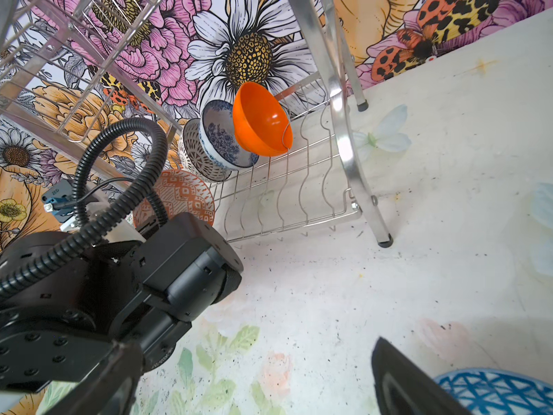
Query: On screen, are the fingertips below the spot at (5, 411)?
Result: No.
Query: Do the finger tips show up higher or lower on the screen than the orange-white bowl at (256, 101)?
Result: Lower.
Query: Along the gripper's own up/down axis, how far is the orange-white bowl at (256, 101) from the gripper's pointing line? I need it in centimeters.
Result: Up: 7.8 centimetres.
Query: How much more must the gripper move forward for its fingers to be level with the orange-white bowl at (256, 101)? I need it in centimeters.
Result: 34.6 centimetres.
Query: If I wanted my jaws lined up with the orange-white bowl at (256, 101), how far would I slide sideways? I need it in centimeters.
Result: Right: 0.6 centimetres.
